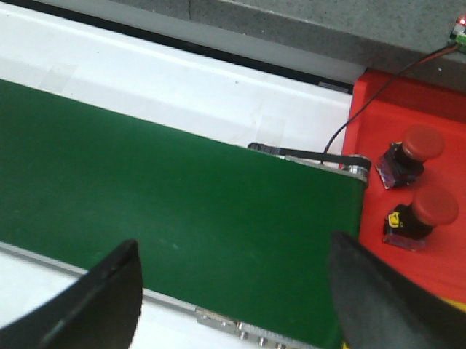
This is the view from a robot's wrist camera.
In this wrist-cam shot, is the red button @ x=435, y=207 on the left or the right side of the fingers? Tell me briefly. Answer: The red button @ x=435, y=207 is positioned to the gripper's right.
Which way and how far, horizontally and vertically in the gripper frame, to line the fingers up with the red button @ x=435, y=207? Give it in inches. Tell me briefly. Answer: It's 6.6 in to the right and 2.7 in down.
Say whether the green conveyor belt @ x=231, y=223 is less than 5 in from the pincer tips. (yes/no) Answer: No
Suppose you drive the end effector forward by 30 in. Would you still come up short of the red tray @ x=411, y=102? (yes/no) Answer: No
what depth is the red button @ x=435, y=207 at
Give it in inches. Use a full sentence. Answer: Relative to the camera, the red button @ x=435, y=207 sits at a depth of 12.0 in.
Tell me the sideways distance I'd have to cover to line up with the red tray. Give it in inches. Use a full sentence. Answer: The lateral move that lines the hand up with the red tray is 8.5 in to the right.
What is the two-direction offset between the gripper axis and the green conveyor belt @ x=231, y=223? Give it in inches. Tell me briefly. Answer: Shift 0.1 in to the left and 3.2 in down.
